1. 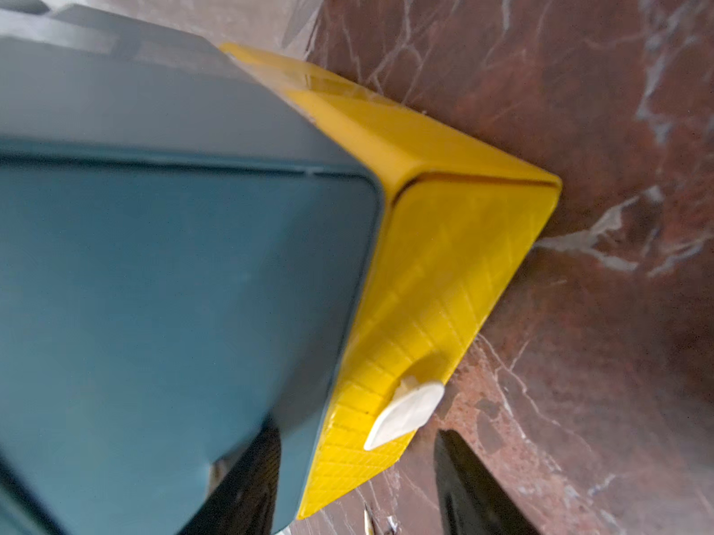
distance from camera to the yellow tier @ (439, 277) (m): 0.091
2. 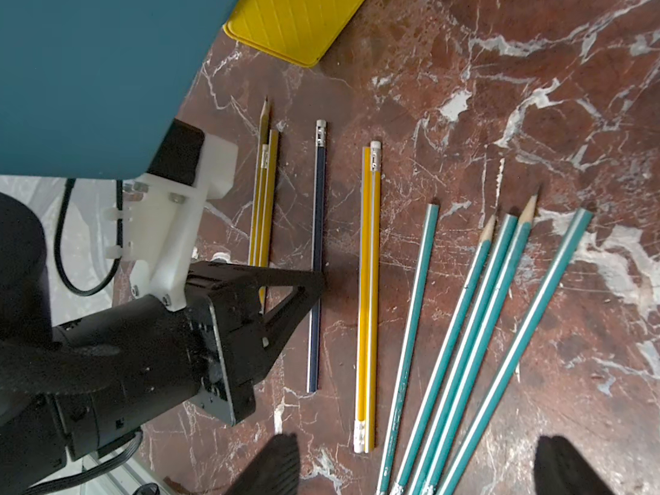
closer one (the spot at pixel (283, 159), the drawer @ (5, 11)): drawer @ (5, 11)
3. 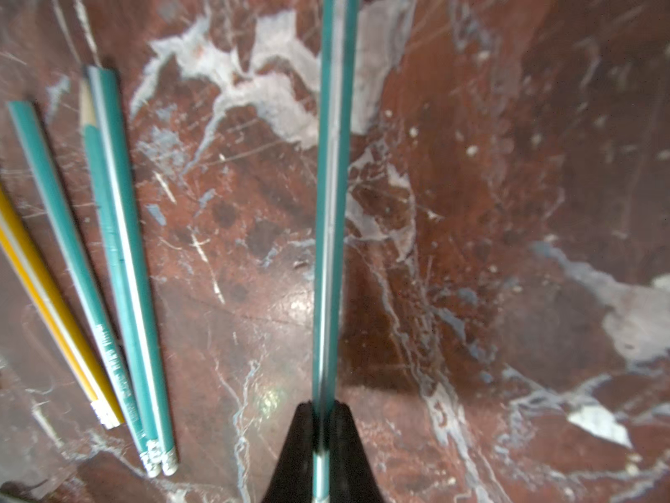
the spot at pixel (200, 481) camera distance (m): 0.162
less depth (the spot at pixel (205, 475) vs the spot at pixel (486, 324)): spot at pixel (486, 324)
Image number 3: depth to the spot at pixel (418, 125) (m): 0.073
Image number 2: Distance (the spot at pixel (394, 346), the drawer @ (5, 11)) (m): 0.221
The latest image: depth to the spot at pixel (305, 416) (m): 0.084
